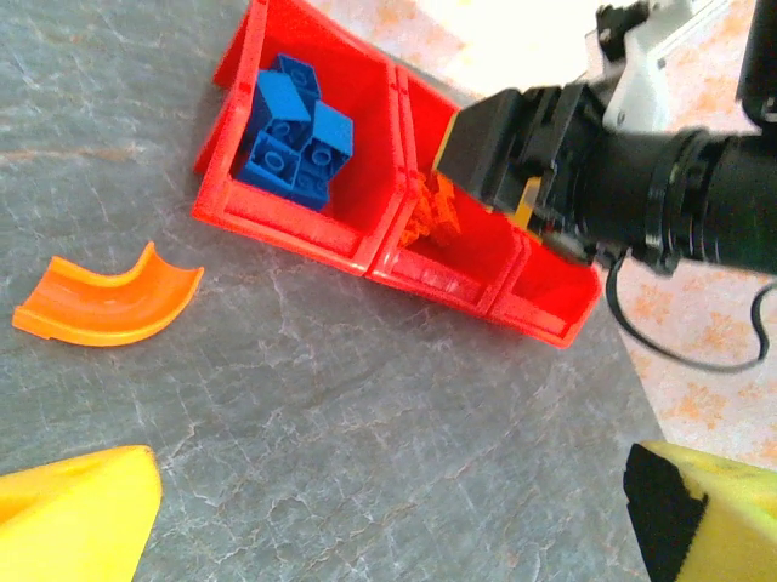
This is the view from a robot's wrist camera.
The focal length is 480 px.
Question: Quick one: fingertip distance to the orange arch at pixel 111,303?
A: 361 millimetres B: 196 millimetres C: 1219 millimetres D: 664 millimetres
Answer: B

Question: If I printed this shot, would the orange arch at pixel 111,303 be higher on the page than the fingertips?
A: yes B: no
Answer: A

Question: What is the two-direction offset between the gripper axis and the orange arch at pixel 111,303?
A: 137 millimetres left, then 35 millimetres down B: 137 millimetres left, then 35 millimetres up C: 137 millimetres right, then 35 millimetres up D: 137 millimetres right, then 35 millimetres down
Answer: A

